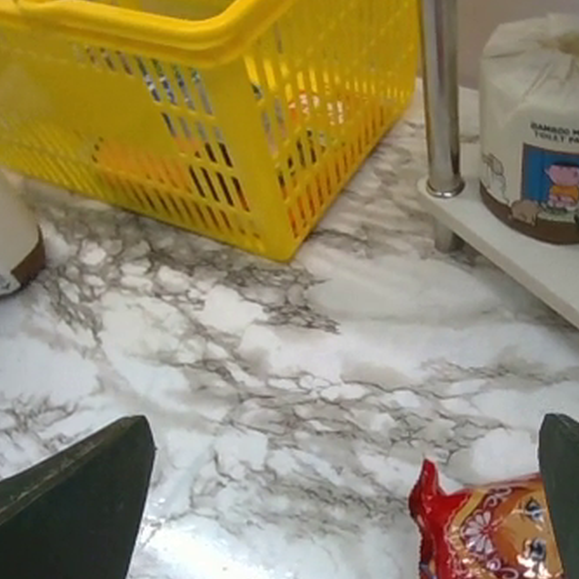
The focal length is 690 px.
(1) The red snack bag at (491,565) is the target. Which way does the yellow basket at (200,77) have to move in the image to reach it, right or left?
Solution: right
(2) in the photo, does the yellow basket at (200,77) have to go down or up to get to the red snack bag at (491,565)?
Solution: down
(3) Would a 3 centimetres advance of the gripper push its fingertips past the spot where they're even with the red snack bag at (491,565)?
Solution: nope
